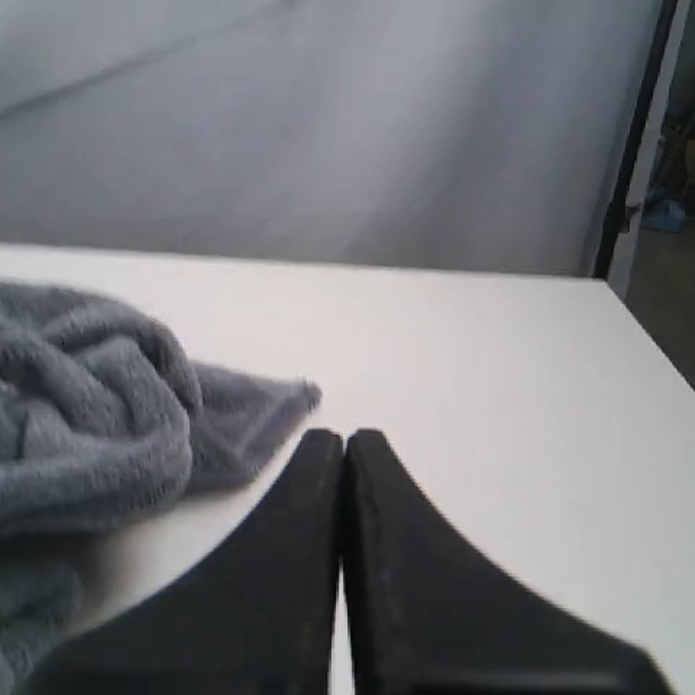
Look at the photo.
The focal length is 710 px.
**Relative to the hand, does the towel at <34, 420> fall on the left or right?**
left

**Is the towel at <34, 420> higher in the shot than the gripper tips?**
yes

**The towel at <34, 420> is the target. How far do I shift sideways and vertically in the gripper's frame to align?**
left: 138 mm, down: 87 mm

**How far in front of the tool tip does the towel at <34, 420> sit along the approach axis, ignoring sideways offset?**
196 mm

